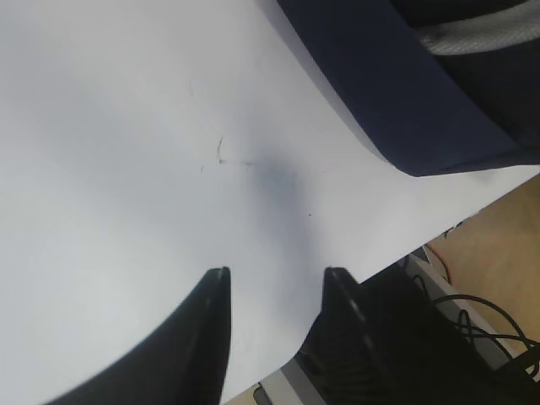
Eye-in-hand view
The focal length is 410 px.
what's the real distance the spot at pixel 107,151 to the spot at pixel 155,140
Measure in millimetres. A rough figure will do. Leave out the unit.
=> 35
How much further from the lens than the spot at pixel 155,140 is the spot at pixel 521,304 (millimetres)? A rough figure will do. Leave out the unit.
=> 1023
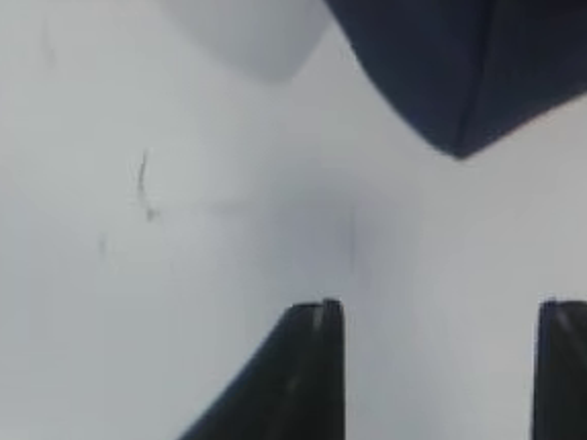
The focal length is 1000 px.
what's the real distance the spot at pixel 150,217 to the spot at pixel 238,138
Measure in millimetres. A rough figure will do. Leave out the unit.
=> 35
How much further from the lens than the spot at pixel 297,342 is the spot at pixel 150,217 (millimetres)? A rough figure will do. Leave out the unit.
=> 205
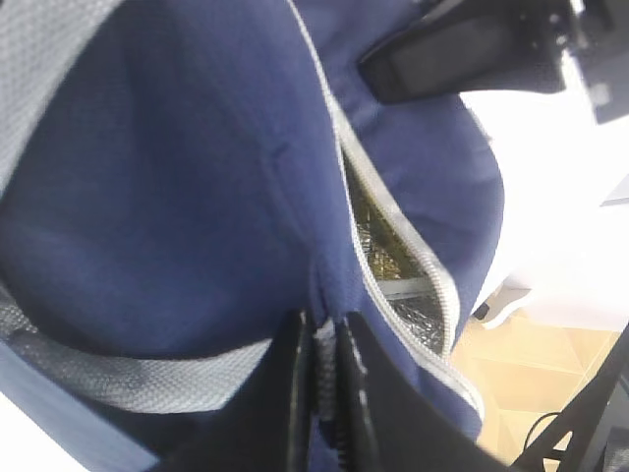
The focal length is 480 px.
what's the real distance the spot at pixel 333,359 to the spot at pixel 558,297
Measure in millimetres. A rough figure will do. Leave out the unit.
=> 1494
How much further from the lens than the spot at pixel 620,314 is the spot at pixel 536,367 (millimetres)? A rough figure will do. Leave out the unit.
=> 302
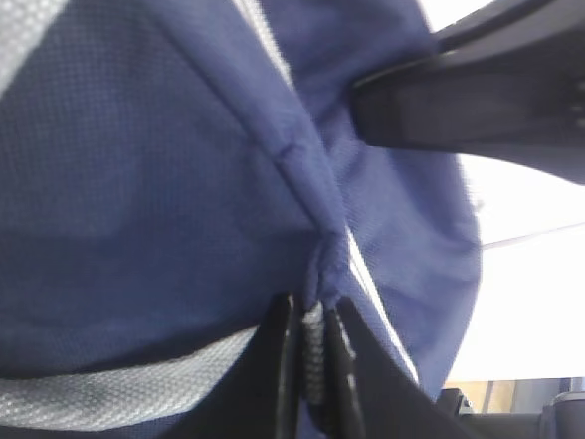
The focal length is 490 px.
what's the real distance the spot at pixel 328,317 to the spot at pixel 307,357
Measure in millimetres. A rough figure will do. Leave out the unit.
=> 9
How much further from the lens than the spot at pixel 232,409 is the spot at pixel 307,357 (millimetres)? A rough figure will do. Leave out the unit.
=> 29
